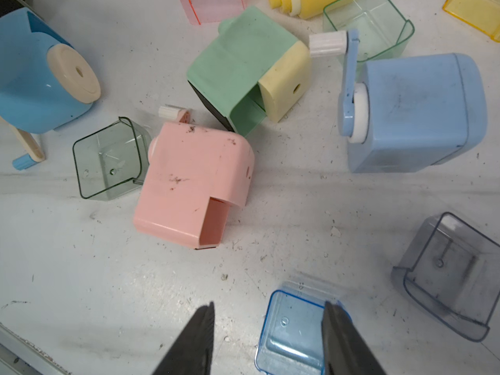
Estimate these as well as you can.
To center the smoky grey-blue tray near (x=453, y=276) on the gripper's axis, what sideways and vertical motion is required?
137 mm right; 66 mm down.

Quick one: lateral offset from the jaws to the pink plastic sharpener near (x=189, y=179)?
55 mm left.

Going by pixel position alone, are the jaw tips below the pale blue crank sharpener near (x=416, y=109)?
Yes.

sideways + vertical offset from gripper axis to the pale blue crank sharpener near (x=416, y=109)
81 mm right; 51 mm up.

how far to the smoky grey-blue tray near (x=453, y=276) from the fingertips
172 mm.

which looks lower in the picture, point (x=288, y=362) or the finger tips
Point (x=288, y=362).

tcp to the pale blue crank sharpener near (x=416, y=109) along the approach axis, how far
82 mm.

